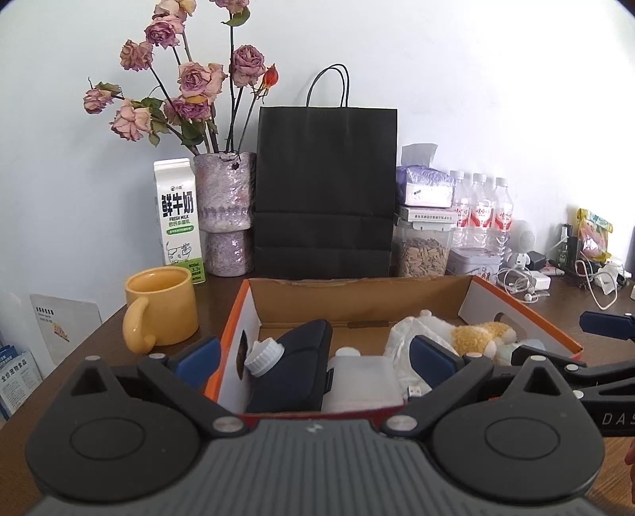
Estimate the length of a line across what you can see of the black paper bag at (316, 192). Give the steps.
Physical span: about 25.4 cm
Opposite edges: (255, 191), (395, 195)
Span in the image = sqrt((395 - 255)^2 + (195 - 191)^2) = 140 px
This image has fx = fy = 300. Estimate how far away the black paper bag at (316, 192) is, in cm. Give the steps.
Distance from the camera = focal length * physical span / span in the image = 300 * 25.4 / 140 = 54.4 cm
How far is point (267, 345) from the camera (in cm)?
27.3
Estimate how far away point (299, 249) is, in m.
0.555
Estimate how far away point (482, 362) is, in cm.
8.5
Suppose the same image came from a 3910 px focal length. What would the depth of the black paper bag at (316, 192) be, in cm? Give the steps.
Distance from the camera = focal length * physical span / span in the image = 3910 * 25.4 / 140 = 709.4 cm
